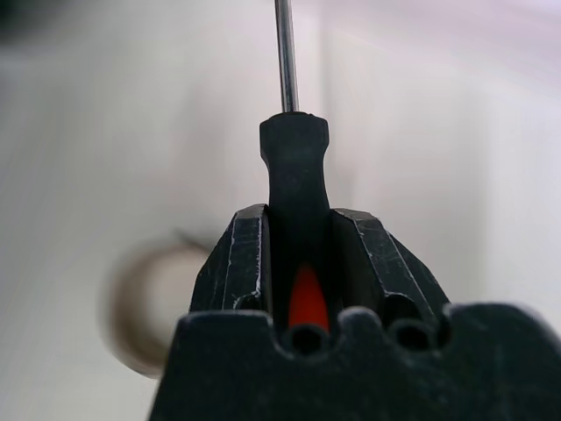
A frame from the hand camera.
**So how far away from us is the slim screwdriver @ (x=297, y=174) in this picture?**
100 mm

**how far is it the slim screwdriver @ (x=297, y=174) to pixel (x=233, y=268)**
41 mm

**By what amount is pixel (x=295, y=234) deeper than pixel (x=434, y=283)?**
29 mm

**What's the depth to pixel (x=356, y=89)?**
157 mm

